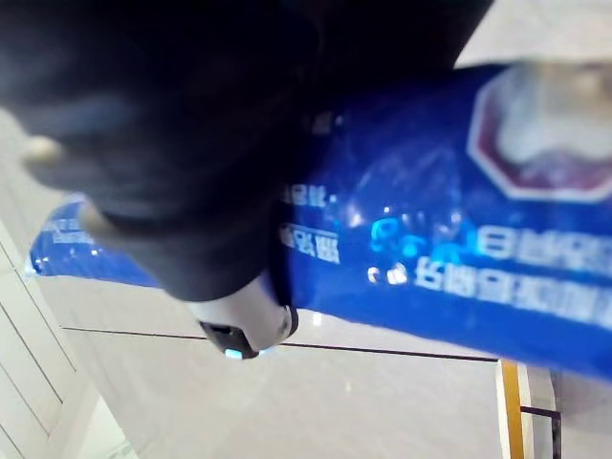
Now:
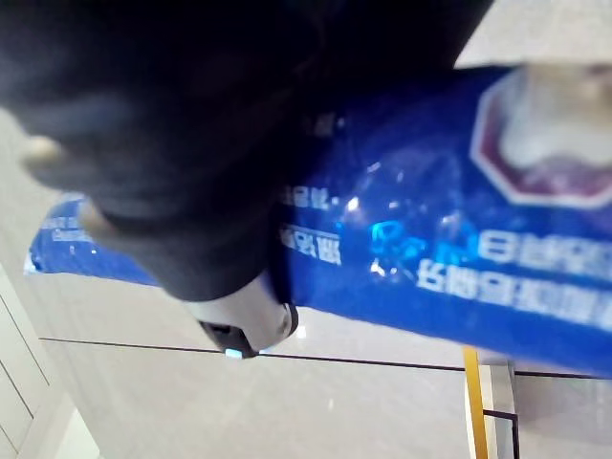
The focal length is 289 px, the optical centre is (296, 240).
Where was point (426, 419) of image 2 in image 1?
[452, 412]
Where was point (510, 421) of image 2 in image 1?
[549, 418]
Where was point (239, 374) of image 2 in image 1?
[254, 362]
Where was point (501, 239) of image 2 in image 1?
moved
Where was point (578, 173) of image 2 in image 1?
moved
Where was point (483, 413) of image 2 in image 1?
[520, 410]
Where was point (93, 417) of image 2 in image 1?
[117, 403]
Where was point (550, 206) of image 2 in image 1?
moved
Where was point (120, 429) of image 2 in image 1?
[142, 415]
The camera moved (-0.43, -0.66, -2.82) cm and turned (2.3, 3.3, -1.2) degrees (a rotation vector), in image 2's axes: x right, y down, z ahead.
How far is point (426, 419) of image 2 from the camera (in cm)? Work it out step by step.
Match in image 1: (452, 412)
Lens distortion: small
With the camera's turn undone = (452, 412) rotated by (-2.3, -3.3, 1.2) degrees = (431, 426)
Parallax in y = 426 - 419 = 7 px, too small to triangulate
Depth ≈ 48.1 cm
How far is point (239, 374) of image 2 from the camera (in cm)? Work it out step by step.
Match in image 1: (254, 362)
Lens distortion: small
With the camera's turn undone = (254, 362) rotated by (-2.3, -3.3, 1.2) degrees = (233, 376)
Parallax in x = 233 - 239 = -6 px, too small to triangulate
Depth ≈ 60.9 cm
